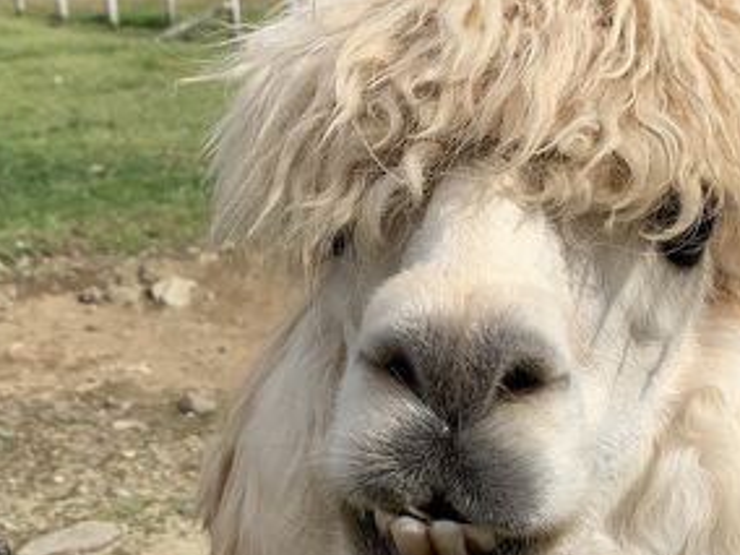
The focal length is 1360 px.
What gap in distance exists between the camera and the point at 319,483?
164 centimetres

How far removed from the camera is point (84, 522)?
512 centimetres

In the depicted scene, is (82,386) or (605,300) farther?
(82,386)

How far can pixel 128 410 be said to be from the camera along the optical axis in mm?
6130

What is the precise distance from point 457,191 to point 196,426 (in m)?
4.58

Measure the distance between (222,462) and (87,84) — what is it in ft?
48.4

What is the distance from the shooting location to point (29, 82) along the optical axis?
16.6 metres

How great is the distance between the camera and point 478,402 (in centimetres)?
139

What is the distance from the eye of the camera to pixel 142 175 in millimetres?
10042

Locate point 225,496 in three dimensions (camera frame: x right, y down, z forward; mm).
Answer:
(-201, 304, 1886)

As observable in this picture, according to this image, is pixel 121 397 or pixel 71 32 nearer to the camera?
pixel 121 397

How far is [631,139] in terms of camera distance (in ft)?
5.18

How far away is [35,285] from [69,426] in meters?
1.88

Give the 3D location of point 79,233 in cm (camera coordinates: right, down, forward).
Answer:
(-180, -27, 843)

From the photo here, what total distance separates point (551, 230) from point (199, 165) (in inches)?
344

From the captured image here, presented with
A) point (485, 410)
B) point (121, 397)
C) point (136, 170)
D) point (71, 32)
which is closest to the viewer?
point (485, 410)

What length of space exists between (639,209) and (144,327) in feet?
18.9

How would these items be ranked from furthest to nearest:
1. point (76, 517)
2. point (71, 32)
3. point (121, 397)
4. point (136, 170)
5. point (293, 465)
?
point (71, 32) → point (136, 170) → point (121, 397) → point (76, 517) → point (293, 465)

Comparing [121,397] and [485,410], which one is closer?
[485,410]

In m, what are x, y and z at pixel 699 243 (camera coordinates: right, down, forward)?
(0.41, -0.04, 1.68)

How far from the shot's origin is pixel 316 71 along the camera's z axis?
5.60 feet

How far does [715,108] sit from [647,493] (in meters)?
0.47

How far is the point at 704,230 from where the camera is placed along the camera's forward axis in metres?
1.70
